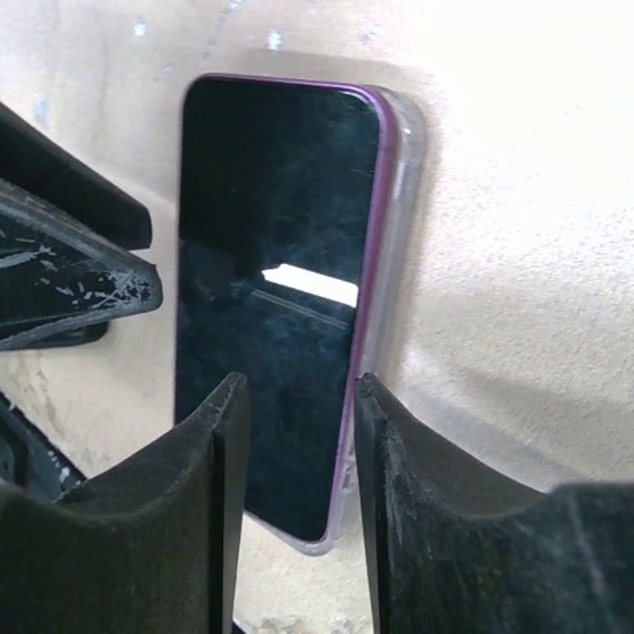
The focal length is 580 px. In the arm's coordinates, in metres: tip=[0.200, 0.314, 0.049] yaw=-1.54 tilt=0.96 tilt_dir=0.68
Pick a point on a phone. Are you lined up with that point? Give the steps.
Phone: at (299, 148)
Going straight down, the gripper lands at: (354, 367)
Gap right in the image ≈ -0.014 m
Gap up in the image ≈ 0.061 m
Image right, in the arm's axes = (cos(yaw), sin(yaw)) = (cos(-1.54), sin(-1.54)) = (0.031, -1.000)
Image up, in the arm's axes = (-sin(yaw), cos(yaw)) = (1.000, 0.031)
Move = gap right × image right + gap up × image up = -0.014 × (0.031, -1.000) + 0.061 × (1.000, 0.031) = (0.061, 0.016) m
Target = tip + move = (0.200, 0.314) + (0.061, 0.016) = (0.261, 0.330) m
Distance to move = √(0.061² + 0.016²) = 0.063 m
Lined up (within 0.02 m)? 0.063 ≥ 0.02, so no
